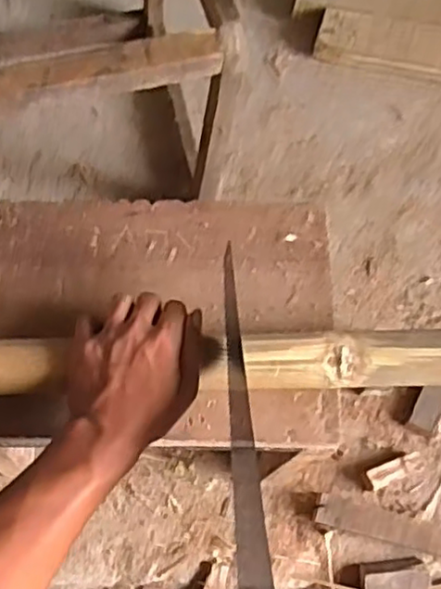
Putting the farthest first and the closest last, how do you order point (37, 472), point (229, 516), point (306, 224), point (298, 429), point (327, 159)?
point (327, 159)
point (229, 516)
point (306, 224)
point (298, 429)
point (37, 472)

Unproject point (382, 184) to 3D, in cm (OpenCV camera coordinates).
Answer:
(19.6, -12.8, 91.8)

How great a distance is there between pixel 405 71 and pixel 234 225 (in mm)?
460

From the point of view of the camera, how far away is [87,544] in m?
0.681

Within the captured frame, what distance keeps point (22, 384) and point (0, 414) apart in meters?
0.041

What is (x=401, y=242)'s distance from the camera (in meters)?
0.882

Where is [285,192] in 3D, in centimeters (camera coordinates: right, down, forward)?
(7.6, -12.1, 90.4)

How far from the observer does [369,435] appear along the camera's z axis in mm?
770

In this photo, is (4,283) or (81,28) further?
(81,28)

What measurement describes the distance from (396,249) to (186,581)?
1.570 feet

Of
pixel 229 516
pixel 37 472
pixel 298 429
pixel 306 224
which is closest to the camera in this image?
pixel 37 472

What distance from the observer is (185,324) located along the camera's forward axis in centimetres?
50.5

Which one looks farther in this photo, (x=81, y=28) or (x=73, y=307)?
(x=81, y=28)

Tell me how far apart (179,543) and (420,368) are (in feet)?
1.094

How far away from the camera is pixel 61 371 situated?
19.19 inches

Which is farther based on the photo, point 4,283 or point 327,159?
point 327,159

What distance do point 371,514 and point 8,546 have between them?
0.477 metres

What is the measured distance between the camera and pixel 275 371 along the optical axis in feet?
1.705

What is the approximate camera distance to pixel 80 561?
26.60 inches

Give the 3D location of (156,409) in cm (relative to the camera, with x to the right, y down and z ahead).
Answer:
(-4.7, 8.4, 46.7)

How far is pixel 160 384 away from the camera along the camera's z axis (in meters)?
0.472

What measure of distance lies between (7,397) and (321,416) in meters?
0.257

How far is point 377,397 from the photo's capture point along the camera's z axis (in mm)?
788
